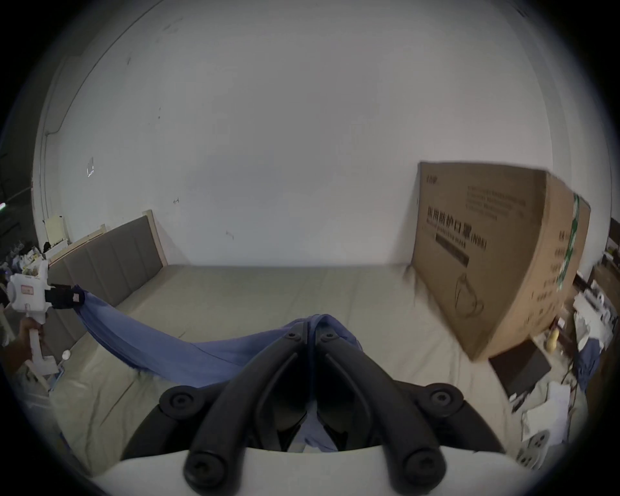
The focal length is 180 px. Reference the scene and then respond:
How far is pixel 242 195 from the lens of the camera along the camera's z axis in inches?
31.83

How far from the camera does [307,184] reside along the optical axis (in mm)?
762

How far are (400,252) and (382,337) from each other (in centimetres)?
50.8

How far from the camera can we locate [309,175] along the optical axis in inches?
29.32

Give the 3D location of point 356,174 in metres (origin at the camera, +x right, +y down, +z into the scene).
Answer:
(0.196, -0.311, 0.722)

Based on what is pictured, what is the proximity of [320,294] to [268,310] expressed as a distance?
0.200 m

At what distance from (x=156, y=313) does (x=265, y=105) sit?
3.278 ft

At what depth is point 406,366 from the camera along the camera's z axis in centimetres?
35.4

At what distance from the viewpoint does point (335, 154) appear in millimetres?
697

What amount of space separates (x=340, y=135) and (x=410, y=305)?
2.339 ft

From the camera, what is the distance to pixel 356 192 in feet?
2.468

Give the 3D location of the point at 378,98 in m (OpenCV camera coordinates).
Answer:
(0.291, -0.634, 0.568)

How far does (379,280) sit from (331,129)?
660 mm

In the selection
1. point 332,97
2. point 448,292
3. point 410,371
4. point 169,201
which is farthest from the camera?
point 169,201

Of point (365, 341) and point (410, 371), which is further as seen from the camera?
point (365, 341)

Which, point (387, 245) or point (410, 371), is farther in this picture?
point (387, 245)

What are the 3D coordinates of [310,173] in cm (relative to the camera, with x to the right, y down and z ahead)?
(0.4, -32.0, 74.1)

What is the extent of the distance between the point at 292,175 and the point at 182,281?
29.87 inches

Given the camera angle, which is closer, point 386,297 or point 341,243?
point 386,297

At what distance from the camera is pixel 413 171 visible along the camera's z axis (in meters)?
0.681

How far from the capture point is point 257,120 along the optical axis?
66.2 centimetres

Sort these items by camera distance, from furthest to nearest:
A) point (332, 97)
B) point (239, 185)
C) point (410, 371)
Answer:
point (239, 185), point (332, 97), point (410, 371)

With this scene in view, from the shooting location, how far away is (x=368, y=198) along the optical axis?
2.478 ft
